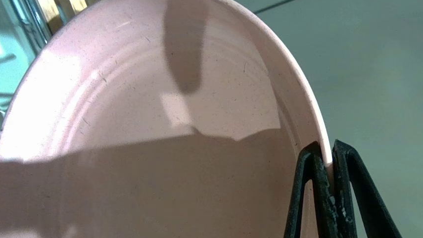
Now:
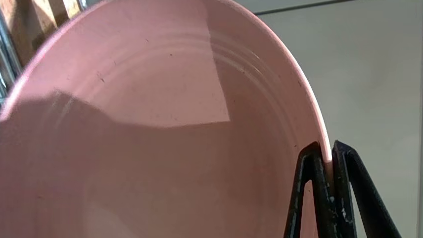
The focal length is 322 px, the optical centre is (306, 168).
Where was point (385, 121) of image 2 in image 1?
out of view
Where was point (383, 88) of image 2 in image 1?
out of view
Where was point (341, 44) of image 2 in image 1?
[396, 14]
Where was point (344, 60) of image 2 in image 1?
[399, 33]
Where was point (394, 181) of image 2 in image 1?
out of view
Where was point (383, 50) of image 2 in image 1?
out of view
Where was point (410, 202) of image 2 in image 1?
out of view
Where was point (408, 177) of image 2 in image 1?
out of view
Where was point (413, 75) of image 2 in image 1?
out of view
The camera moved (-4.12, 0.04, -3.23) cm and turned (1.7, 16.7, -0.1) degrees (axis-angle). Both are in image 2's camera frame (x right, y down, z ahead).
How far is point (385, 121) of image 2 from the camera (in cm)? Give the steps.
In image 1: out of view, so can't triangulate
Depth ~ 33.2 cm
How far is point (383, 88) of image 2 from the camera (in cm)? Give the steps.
In image 1: out of view, so can't triangulate
Depth ~ 32.1 cm
